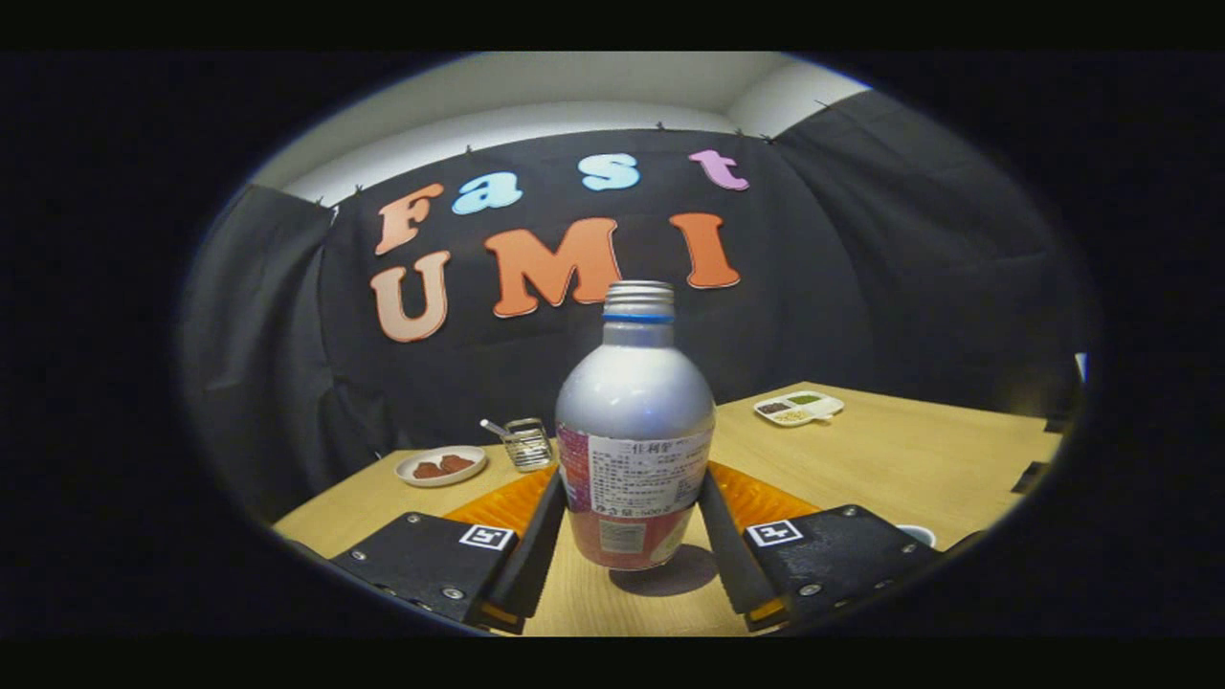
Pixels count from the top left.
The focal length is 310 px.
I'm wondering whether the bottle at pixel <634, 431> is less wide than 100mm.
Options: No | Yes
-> Yes
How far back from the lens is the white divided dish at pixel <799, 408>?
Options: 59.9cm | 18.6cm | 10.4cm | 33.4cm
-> 59.9cm
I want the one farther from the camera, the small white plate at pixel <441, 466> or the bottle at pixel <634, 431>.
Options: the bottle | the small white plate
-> the small white plate
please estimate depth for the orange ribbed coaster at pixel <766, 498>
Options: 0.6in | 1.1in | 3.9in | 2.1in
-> 3.9in
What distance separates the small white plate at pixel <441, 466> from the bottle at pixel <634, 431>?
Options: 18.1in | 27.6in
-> 27.6in
